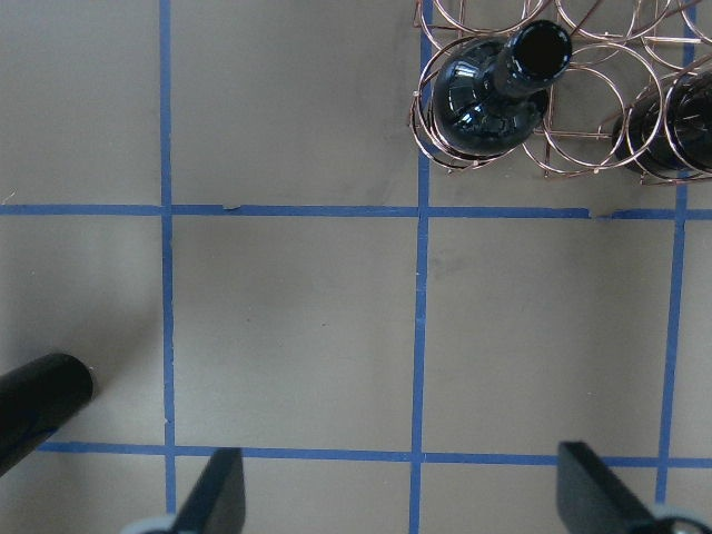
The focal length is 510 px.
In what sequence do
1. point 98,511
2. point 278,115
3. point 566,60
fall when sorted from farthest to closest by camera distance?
point 98,511, point 278,115, point 566,60

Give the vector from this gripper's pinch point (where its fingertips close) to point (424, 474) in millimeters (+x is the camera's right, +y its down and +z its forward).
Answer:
(50, 147, 345)

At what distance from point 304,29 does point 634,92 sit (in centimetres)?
30.7

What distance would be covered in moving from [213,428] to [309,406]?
100 millimetres

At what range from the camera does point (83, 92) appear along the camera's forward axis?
0.484 metres

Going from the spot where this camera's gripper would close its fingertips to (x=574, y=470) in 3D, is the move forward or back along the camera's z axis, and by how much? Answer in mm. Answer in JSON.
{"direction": "back", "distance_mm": 27}

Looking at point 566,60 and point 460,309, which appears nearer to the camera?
point 566,60

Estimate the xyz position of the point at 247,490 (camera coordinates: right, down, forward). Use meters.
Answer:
(-0.115, 0.226, 0.513)

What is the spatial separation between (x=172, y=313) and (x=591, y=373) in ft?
1.333

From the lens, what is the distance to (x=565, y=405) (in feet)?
1.617

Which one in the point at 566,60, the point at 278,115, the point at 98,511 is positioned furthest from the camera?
the point at 98,511

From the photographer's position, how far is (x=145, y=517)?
0.520 metres

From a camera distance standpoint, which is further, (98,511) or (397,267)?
(98,511)

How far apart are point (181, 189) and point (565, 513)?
43.9 centimetres

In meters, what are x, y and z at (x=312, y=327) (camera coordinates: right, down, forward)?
(-0.049, 0.062, 0.496)

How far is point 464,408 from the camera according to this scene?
49.7cm

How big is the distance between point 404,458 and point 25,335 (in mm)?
395

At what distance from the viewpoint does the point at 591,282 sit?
0.482m

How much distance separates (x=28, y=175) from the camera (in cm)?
49.3

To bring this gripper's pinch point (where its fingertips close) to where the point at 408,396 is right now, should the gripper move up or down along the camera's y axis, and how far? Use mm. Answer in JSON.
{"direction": "down", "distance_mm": 69}

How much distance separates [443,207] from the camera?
481mm

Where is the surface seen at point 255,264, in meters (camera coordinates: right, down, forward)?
(-0.103, 0.000, 0.493)

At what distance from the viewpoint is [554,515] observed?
19.79 inches

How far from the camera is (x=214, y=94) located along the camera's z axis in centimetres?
48.0

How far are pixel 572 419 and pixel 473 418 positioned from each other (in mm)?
95

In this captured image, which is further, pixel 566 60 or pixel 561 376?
pixel 561 376

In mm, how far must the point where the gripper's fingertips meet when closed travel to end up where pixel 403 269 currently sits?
334
